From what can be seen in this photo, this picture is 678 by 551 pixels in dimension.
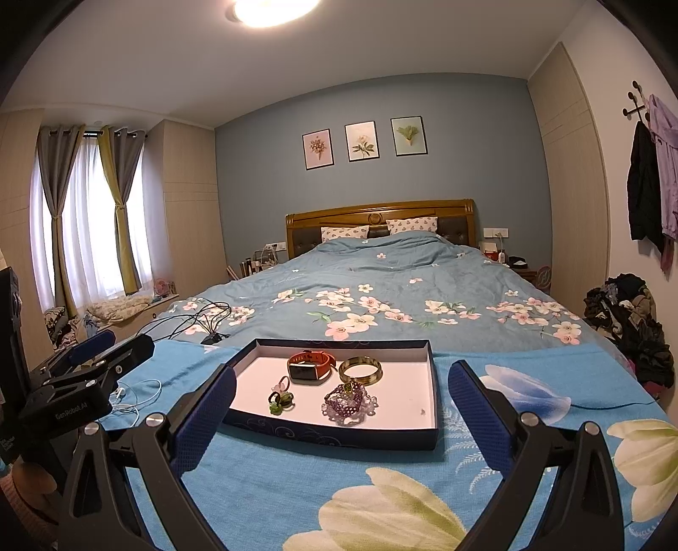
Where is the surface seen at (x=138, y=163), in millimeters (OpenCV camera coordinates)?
(-2232, -1437, 1955)

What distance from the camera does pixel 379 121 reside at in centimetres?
206.6

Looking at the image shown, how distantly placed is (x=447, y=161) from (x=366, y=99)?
99.9 centimetres

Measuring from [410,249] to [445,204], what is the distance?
0.673 metres

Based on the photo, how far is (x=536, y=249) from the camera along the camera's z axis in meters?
1.968

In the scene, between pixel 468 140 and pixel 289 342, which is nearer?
pixel 289 342

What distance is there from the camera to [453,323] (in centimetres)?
68.8

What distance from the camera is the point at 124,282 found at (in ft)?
6.255

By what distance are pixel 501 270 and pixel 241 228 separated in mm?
2648

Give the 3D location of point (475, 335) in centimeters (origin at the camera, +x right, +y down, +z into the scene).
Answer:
(34.0, 10.6, 58.8)

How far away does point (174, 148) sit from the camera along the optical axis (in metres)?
2.039

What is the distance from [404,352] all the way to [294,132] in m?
2.688

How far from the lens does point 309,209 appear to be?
251.5 centimetres

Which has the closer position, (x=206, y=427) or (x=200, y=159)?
(x=206, y=427)

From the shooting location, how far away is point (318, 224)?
242.3cm

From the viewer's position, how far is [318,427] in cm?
23.2

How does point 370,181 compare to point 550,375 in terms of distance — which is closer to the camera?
point 550,375
